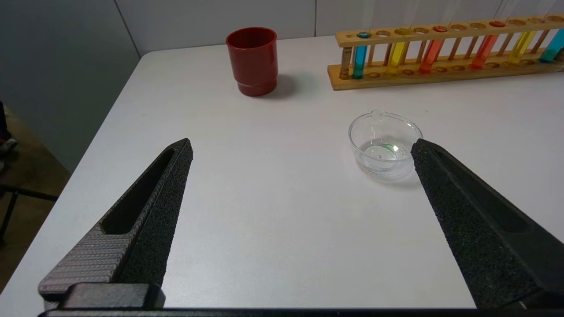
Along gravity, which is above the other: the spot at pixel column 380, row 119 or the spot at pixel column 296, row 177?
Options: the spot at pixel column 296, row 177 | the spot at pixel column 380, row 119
the spot at pixel column 380, row 119
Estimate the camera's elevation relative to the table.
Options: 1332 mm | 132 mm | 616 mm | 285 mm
285 mm
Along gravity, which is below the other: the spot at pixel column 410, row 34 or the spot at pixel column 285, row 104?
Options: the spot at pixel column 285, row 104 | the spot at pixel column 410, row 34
the spot at pixel column 285, row 104
